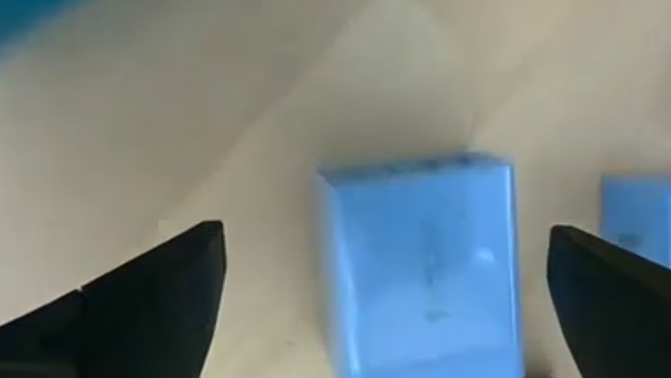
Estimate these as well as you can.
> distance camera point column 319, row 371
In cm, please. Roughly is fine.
16 centimetres.
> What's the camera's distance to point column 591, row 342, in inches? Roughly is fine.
4 inches.
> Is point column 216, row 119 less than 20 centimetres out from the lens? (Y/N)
Y.
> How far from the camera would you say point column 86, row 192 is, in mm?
140 millimetres.
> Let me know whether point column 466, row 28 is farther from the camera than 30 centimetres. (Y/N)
N.
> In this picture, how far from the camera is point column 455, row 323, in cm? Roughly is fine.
14 centimetres.
